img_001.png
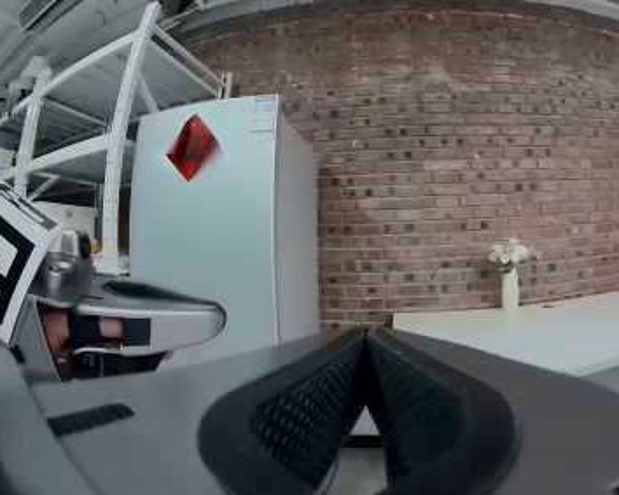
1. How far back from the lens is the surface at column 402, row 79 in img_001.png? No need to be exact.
1176mm.
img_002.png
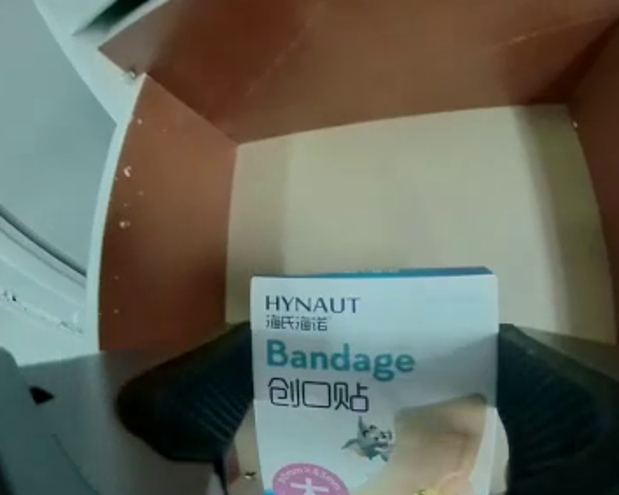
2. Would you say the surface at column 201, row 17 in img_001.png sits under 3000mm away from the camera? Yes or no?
Yes.
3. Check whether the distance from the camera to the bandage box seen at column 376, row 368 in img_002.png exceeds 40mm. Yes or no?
Yes.
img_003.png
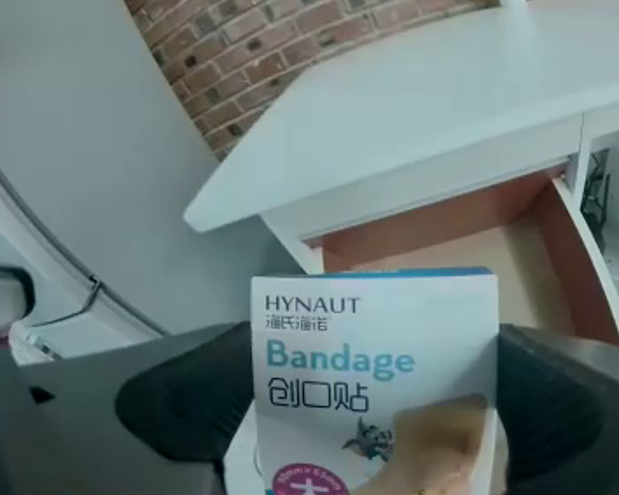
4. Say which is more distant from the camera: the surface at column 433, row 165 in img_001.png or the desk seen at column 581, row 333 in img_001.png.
The surface at column 433, row 165 in img_001.png.
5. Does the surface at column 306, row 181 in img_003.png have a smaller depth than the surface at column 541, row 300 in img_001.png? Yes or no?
Yes.
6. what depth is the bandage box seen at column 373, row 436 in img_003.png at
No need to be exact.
76mm.
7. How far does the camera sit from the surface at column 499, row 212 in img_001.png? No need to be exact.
1076mm.
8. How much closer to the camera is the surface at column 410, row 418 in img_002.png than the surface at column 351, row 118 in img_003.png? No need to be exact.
131mm.
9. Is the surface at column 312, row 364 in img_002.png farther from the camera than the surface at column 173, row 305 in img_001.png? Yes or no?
No.
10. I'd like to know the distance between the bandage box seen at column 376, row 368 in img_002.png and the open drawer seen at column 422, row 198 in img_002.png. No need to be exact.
106mm.
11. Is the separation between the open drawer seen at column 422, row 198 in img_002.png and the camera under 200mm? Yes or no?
Yes.
